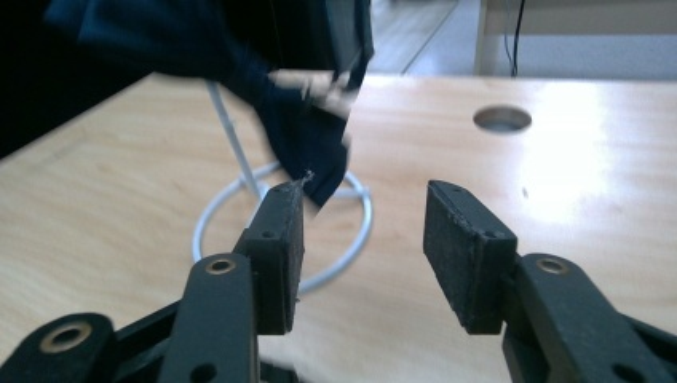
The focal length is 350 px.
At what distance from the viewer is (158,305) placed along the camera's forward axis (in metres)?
0.228

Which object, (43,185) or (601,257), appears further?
(43,185)

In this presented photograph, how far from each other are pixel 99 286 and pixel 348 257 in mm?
181

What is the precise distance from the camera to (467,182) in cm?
26.4

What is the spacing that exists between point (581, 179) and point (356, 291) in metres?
0.181

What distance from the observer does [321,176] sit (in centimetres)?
15.2

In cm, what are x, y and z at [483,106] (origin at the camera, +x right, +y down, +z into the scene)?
(14.3, -8.4, 34.1)

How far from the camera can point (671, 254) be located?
195mm

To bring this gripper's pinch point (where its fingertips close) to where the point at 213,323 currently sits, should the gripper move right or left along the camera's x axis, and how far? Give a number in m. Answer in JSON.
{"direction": "left", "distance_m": 0.029}

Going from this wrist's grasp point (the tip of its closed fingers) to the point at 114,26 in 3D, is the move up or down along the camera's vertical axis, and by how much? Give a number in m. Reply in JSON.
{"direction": "up", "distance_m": 0.057}

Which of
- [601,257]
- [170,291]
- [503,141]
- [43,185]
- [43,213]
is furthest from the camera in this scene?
[43,185]

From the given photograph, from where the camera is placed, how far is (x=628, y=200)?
0.746 feet

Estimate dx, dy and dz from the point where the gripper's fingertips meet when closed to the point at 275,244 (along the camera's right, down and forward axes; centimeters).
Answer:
(-2.2, 0.5, -4.1)

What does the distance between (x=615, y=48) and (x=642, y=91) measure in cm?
188.7

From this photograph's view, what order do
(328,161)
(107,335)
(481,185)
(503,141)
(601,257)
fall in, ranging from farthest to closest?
(503,141) → (481,185) → (601,257) → (328,161) → (107,335)

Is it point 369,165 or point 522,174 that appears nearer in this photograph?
point 522,174

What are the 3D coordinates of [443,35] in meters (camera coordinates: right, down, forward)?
(0.673, -0.993, 2.208)

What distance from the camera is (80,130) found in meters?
0.464

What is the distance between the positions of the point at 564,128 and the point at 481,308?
283mm

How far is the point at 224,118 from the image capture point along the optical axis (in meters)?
0.208

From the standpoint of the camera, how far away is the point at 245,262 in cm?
7.0

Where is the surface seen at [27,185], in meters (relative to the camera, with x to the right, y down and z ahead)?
(-0.338, -0.006, 0.376)

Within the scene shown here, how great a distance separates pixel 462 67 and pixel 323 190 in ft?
6.271

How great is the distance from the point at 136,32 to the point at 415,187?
0.209 m

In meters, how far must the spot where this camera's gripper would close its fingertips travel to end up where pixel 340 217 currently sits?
0.147

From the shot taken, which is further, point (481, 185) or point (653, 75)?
point (653, 75)

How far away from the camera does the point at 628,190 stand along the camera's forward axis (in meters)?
0.233
